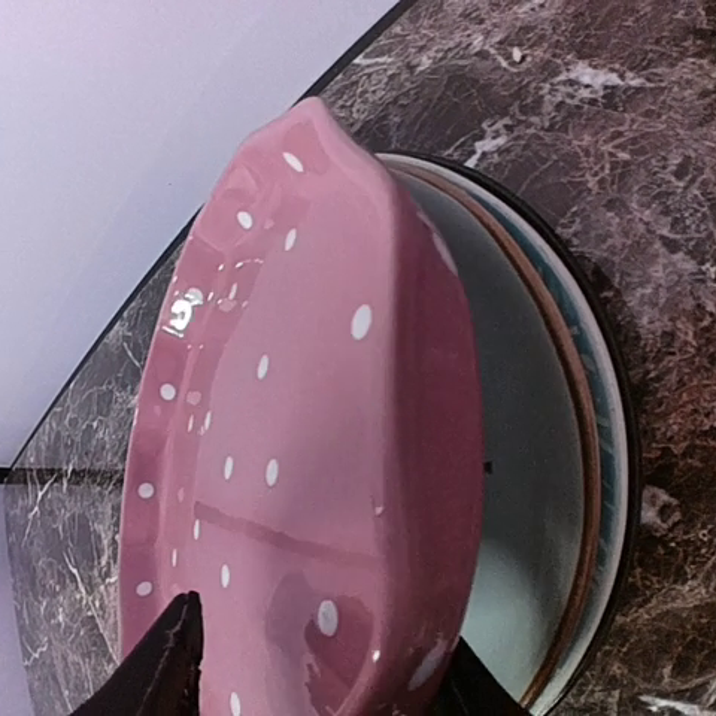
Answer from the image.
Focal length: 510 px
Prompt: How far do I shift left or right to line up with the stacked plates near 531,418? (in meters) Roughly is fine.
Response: Right by 0.05 m

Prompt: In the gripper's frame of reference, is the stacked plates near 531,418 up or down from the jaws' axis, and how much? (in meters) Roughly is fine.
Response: Up by 0.03 m

